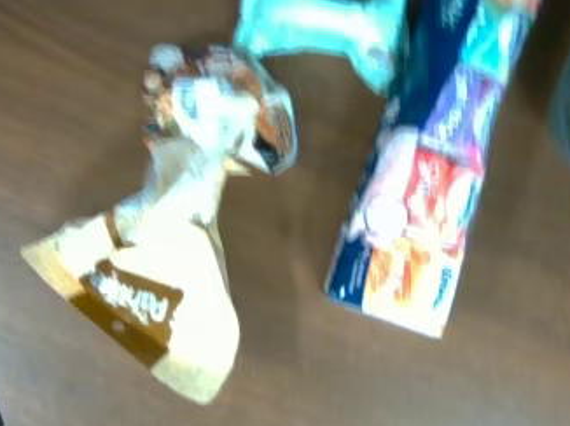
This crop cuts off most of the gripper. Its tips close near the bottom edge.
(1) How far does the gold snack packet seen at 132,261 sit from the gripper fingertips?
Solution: About 27.7 cm
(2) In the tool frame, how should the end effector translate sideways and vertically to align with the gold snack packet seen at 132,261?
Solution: 11.3 cm to the left / 10.5 cm down
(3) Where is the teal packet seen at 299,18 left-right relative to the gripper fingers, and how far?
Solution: 1.1 cm to the left
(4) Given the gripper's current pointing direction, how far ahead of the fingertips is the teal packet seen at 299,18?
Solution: About 31.3 cm
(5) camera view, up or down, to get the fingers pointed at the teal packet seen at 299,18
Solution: Up
